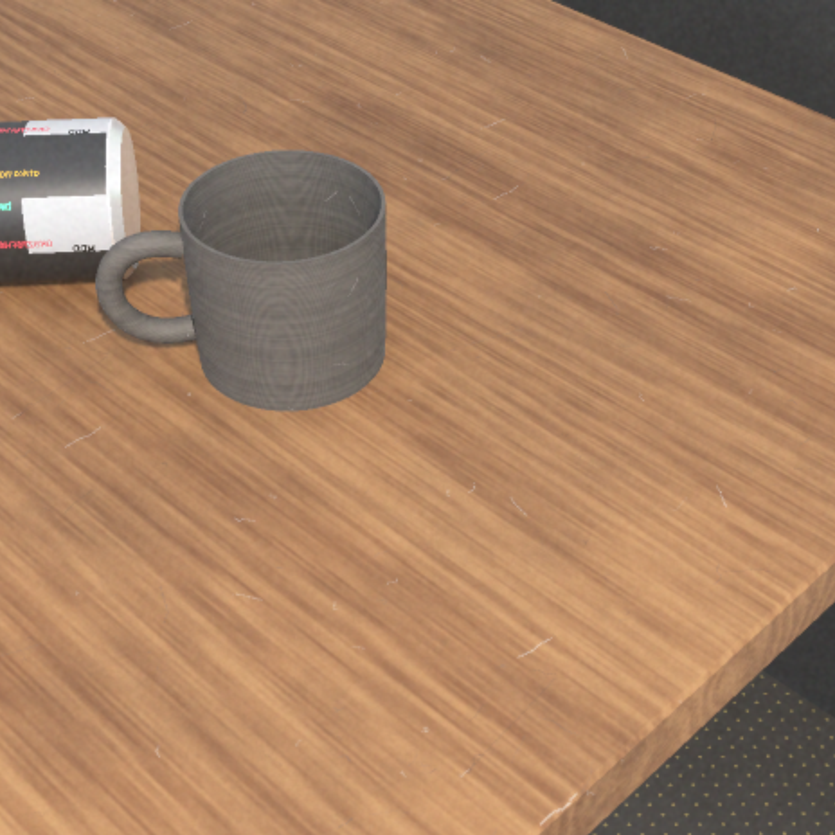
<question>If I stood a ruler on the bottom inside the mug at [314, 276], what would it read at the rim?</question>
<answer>6.4 cm</answer>
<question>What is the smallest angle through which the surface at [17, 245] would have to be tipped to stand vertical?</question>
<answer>2 deg</answer>
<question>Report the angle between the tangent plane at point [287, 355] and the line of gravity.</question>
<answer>1 deg</answer>
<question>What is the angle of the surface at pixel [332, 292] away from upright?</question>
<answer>1 deg</answer>
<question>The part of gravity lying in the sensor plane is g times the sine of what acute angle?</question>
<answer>49 deg</answer>
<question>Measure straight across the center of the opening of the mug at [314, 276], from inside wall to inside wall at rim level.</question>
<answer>7.3 cm</answer>
